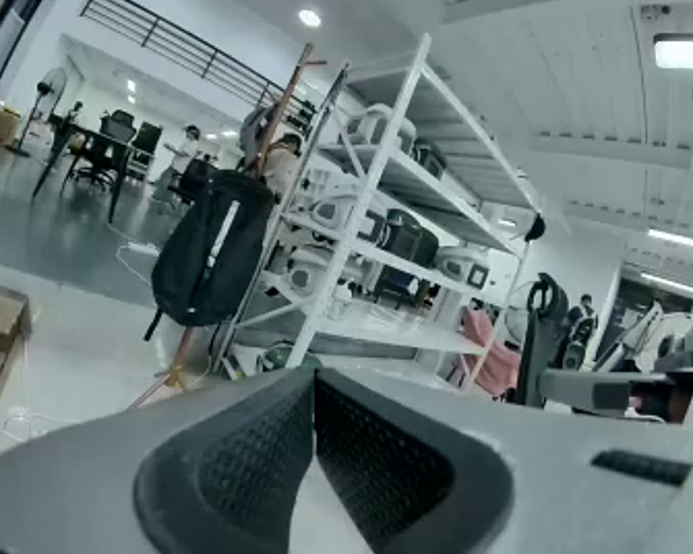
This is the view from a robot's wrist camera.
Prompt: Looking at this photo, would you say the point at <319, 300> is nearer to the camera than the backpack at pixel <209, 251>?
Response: nope

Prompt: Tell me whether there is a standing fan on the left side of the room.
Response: Yes, a standing fan is visible at the far left.

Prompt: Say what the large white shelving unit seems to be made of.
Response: It seems to be made of painted metal.

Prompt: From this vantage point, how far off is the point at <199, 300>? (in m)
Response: 0.98

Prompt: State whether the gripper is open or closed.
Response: The gripper looks closed, with its finger tips meeting.

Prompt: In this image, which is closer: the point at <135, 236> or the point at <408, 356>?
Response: point at <135, 236>

